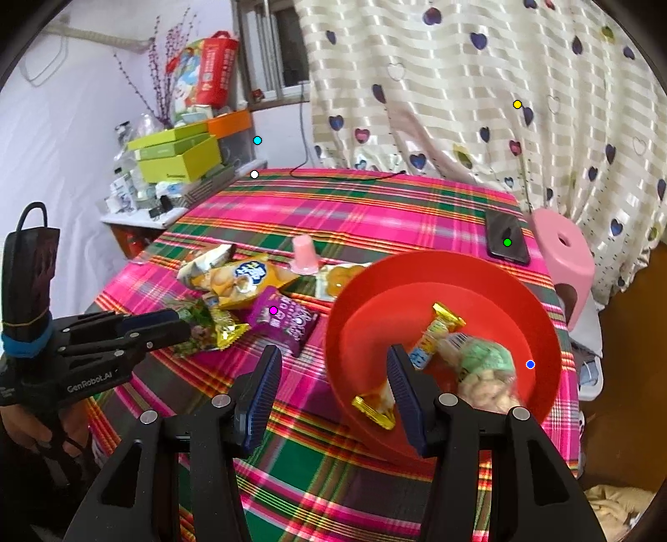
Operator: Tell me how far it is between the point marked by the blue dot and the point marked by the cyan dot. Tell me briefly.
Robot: 1030 mm
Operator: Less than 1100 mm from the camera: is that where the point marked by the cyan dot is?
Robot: Yep.
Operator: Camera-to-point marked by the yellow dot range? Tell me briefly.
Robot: About 403 mm.
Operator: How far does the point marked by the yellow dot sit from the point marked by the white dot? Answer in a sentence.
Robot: The distance is about 785 mm.
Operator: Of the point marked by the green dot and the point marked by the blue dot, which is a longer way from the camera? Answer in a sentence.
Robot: The point marked by the green dot is further.
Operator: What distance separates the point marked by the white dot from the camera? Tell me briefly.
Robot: Somewhere near 707 mm.
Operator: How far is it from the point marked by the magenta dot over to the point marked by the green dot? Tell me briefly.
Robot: Approximately 366 mm.
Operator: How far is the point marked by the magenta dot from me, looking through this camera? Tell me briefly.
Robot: 240 mm, roughly.
